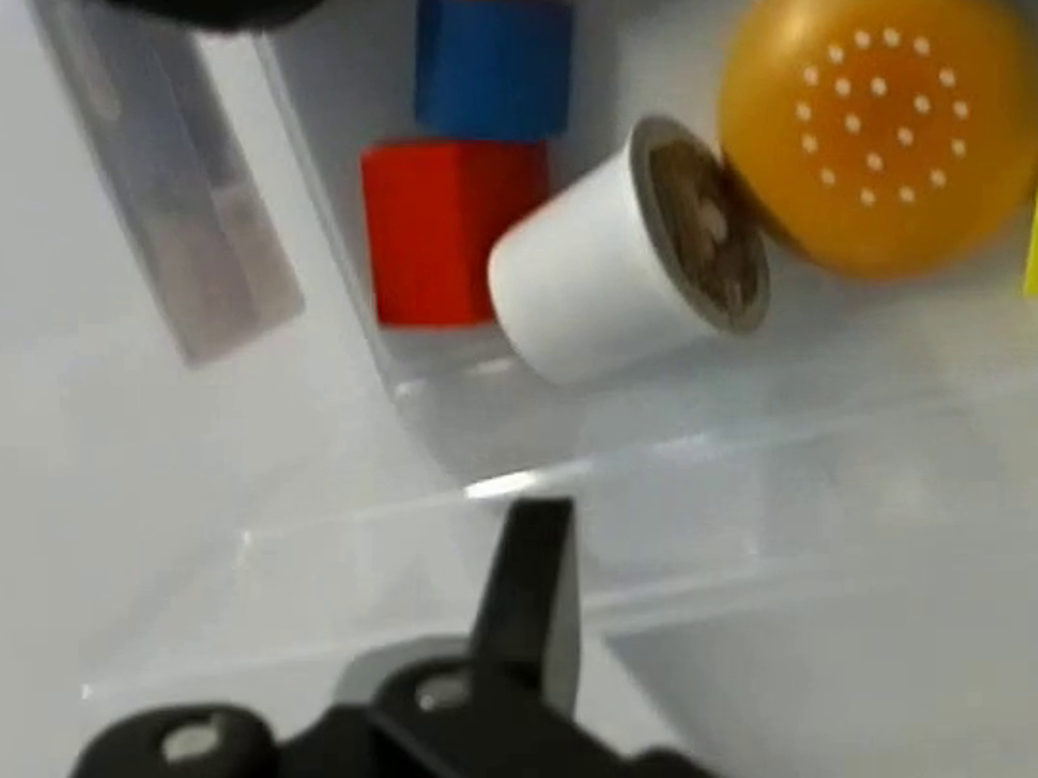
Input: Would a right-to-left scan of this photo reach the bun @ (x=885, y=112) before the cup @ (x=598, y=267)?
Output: Yes.
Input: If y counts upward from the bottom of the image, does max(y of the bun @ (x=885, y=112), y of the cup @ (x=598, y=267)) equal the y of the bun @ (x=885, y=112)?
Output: Yes.
